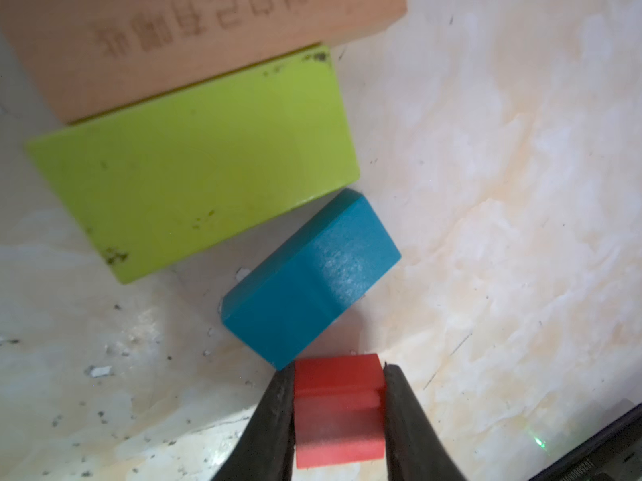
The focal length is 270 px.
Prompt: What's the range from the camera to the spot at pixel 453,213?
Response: 101 millimetres

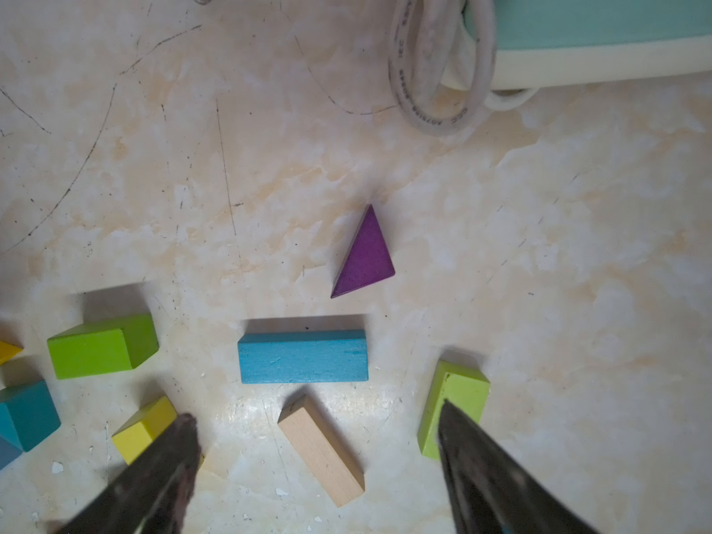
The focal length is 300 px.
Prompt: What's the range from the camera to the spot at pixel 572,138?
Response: 202 millimetres

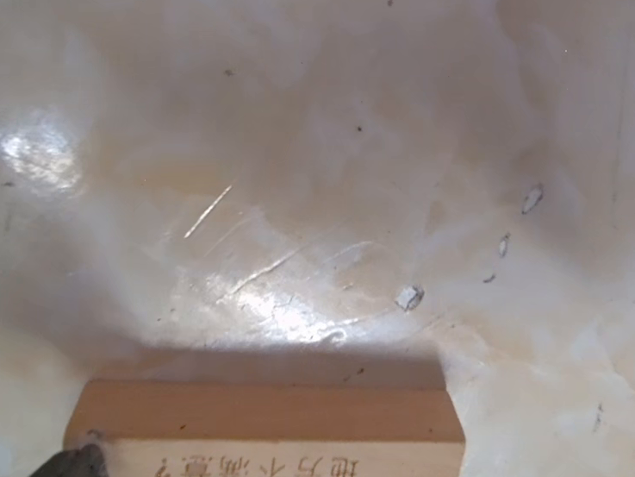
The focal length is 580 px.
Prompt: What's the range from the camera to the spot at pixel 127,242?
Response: 110 millimetres

